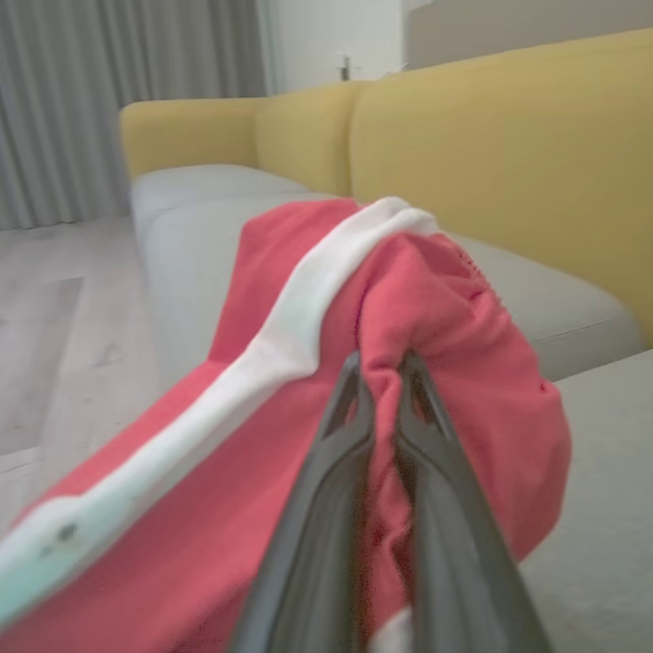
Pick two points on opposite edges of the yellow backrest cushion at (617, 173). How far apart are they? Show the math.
Actual size ≈ 41.9 cm
Opposite edges: (597, 38), (641, 325)
Size in the image = √((641 − 597)² + (325 − 38)²) = 290 px
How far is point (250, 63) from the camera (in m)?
3.114
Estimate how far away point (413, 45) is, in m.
1.525
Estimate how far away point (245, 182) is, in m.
1.609
